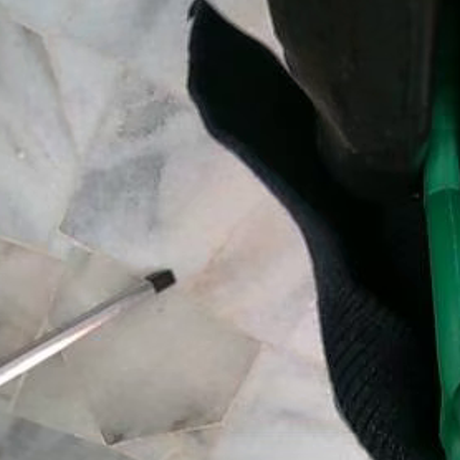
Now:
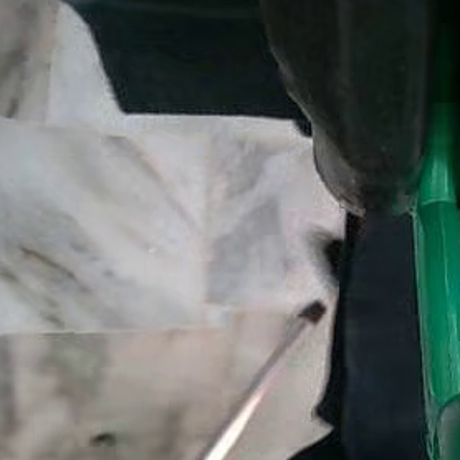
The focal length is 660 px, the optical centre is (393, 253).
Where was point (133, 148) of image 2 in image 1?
[42, 47]
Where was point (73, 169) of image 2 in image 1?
out of view
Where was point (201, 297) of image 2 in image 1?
[54, 221]
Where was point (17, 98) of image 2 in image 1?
out of view
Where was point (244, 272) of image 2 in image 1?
[107, 213]
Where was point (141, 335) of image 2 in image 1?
out of view
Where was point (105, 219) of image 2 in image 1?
out of view
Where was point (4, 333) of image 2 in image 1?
out of view
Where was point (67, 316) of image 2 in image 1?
out of view
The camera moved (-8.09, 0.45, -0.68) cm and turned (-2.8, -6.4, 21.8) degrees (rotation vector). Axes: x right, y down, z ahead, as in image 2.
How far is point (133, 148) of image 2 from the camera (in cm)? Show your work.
Match in image 1: (42, 47)
Lens distortion: too large to triangulate
Estimated depth ~ 87.4 cm
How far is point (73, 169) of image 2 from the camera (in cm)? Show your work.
Match in image 1: out of view, so can't triangulate
Estimated depth ~ 89.0 cm
